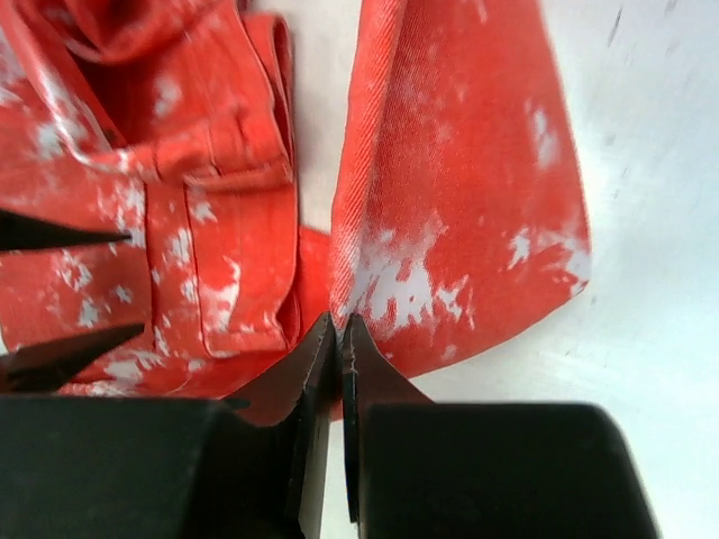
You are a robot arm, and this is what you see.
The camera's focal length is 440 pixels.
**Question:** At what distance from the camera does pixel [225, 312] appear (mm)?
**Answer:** 298

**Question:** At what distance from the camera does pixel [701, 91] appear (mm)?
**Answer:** 208

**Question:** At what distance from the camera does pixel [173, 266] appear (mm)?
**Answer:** 311

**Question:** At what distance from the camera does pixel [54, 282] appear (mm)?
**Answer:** 345

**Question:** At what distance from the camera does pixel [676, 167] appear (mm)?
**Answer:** 215

